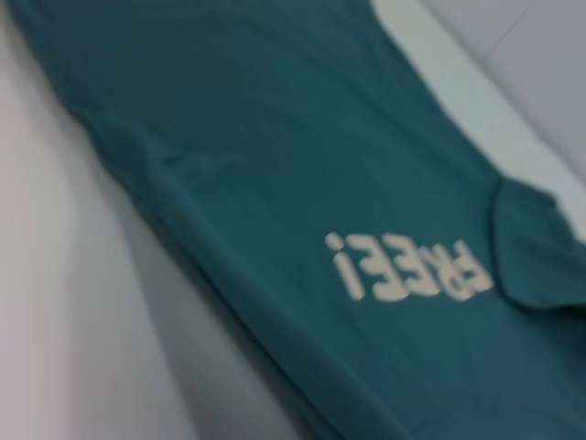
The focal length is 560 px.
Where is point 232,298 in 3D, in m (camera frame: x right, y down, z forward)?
(-0.028, 0.037, 0.279)

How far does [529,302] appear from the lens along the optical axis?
467 mm

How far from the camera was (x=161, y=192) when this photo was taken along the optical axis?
11.69 inches

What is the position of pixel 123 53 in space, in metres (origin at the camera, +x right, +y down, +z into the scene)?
(-0.112, -0.116, 0.383)

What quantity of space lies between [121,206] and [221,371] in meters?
0.101

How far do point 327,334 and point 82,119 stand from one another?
0.182 metres

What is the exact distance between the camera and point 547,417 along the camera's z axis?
0.378m

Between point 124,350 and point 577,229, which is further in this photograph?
point 577,229

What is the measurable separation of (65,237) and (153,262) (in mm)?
43

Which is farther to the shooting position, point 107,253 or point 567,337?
point 567,337

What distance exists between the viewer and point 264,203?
0.359 metres

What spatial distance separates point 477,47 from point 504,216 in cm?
56.9

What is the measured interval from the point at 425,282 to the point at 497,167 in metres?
0.298

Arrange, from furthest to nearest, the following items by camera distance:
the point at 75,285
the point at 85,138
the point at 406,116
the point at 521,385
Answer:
the point at 406,116
the point at 521,385
the point at 85,138
the point at 75,285

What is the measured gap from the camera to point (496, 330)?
0.415 m

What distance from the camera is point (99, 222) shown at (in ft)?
0.906

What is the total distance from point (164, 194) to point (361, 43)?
18.53 inches

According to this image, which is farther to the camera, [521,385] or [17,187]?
[521,385]

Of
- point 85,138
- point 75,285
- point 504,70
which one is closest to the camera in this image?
point 75,285

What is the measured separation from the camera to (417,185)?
1.652 ft

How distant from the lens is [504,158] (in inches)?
28.53

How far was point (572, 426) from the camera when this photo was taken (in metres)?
0.388

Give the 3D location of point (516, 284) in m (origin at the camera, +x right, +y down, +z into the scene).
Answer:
(0.195, 0.051, 0.477)
